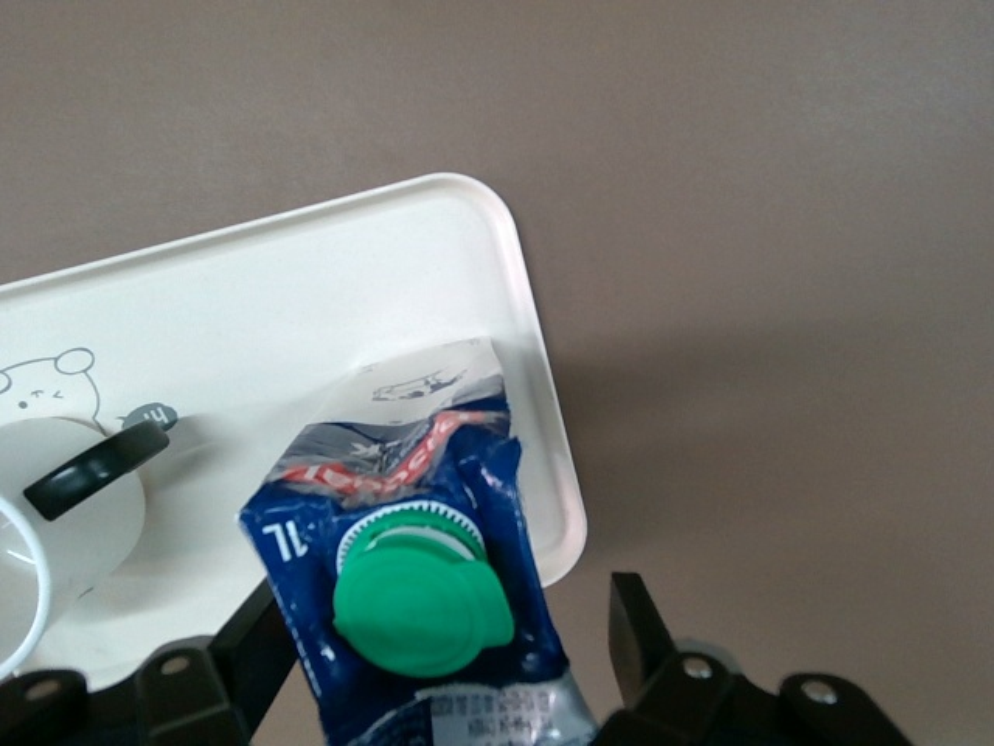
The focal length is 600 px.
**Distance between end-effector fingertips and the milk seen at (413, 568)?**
Close to 5.8cm.

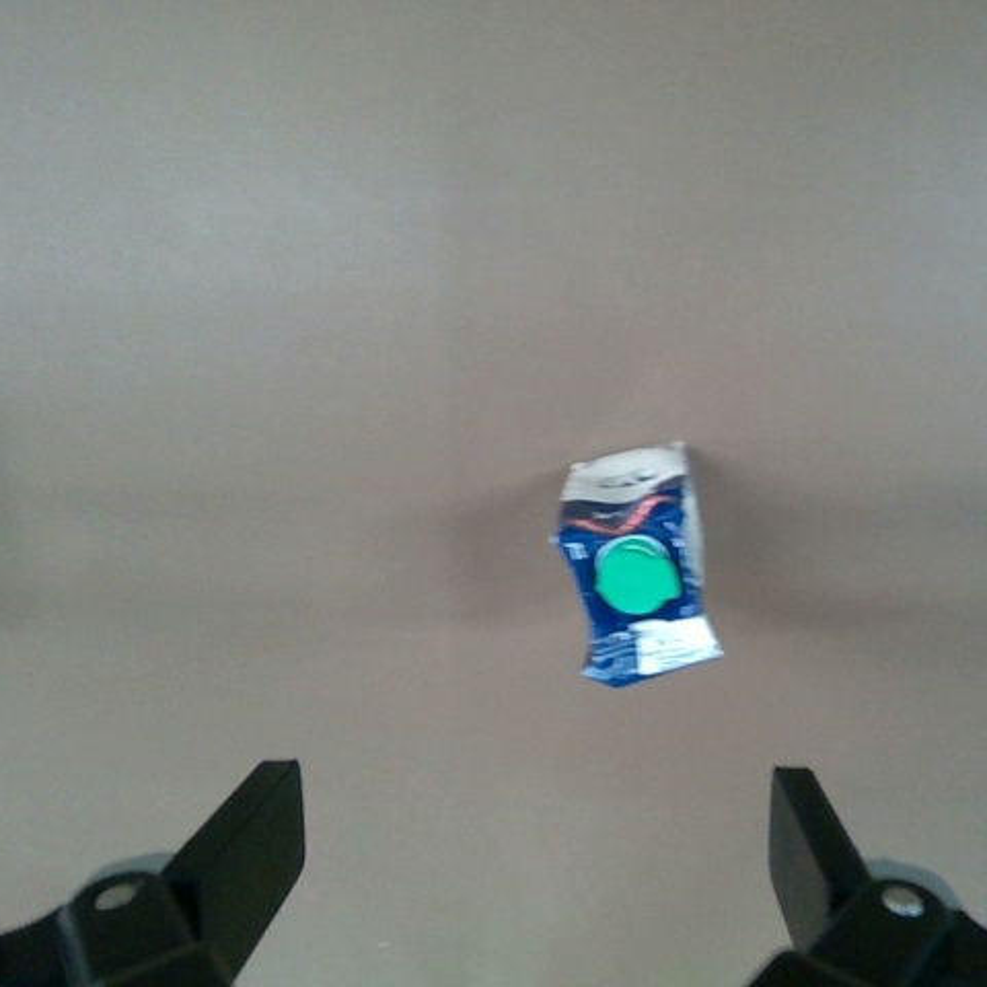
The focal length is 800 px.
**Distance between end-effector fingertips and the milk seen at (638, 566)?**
Close to 18.6cm.

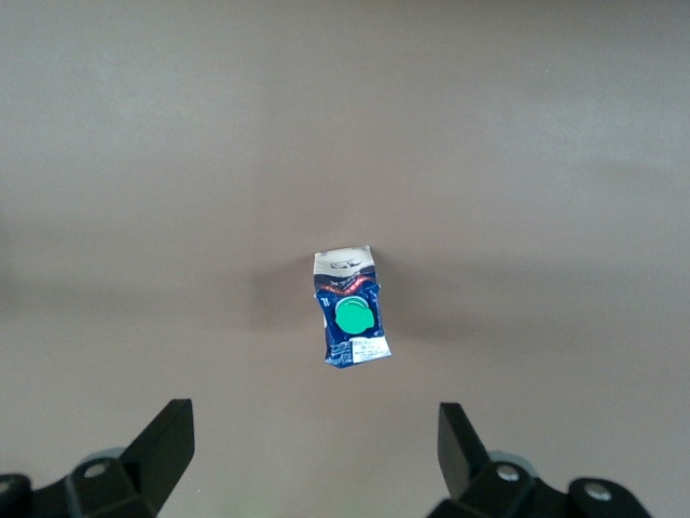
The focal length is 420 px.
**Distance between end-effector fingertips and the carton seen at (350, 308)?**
Close to 21.7cm.

